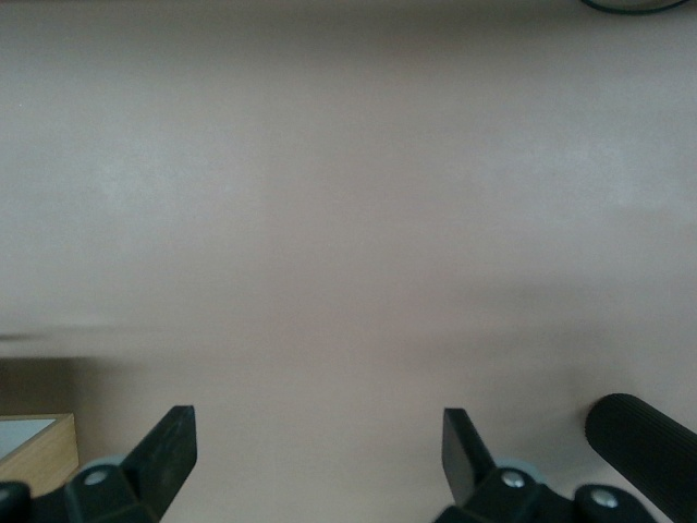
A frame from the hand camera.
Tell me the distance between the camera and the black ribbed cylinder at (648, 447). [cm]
48.1
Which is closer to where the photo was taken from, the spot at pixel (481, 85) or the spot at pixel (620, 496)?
spot at pixel (620, 496)
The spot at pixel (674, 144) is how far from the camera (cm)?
54.7
